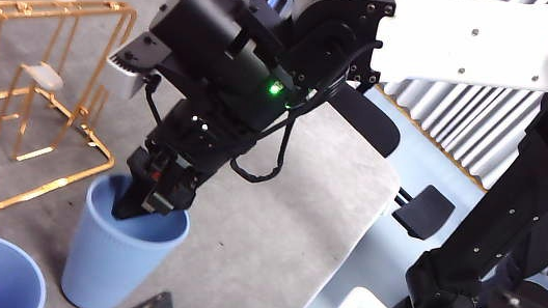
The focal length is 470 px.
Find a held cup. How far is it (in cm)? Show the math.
Location: (112, 260)
Endpoints: (78, 225), (152, 271)
Apparent size = sqrt((152 - 78)**2 + (271 - 225)**2) = 87 px
Actual size ~ 6.7 cm
Distance = focal length * actual size / apparent size = 470 * 6.7 / 87 = 36.2 cm
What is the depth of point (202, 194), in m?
0.604
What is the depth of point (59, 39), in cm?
62.4
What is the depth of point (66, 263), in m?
0.408
